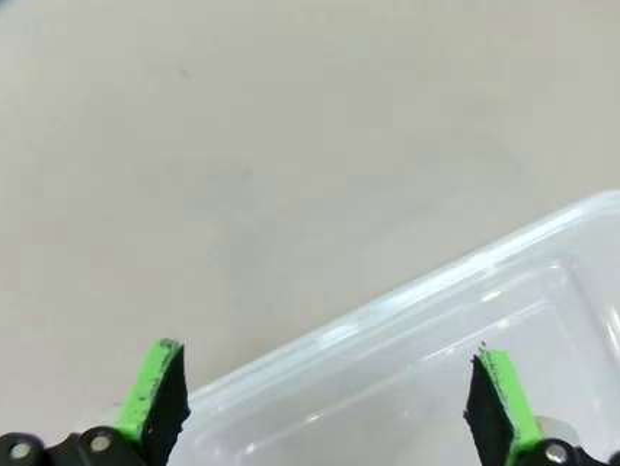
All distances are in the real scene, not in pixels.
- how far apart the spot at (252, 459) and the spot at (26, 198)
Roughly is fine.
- 258 millimeters.
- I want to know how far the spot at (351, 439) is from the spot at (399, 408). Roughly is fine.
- 37 millimeters.
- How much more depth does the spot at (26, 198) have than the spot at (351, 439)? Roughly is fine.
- 50 millimeters.
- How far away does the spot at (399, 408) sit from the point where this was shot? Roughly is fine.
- 320 millimeters.
